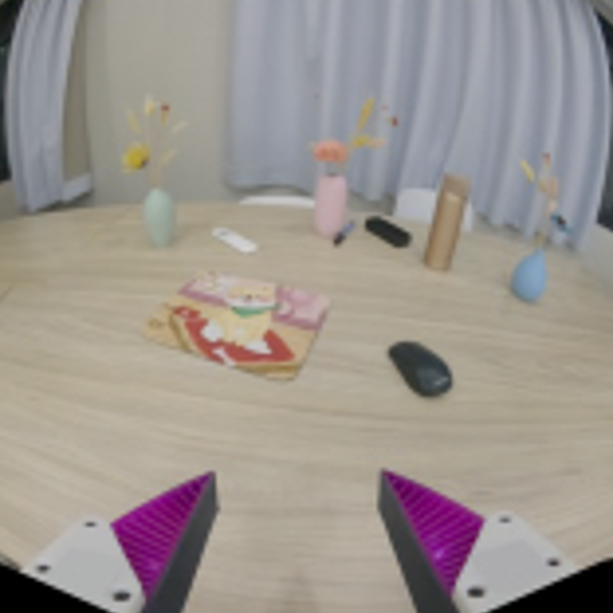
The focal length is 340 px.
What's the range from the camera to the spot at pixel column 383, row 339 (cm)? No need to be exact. 51 cm
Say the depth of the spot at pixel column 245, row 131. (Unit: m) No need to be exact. 1.16 m
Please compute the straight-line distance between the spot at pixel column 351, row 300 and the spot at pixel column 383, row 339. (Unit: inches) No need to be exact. 4 in
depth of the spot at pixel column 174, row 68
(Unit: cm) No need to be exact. 104 cm
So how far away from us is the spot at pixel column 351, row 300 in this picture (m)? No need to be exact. 0.60 m
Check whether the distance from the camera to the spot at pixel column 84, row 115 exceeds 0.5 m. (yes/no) Yes
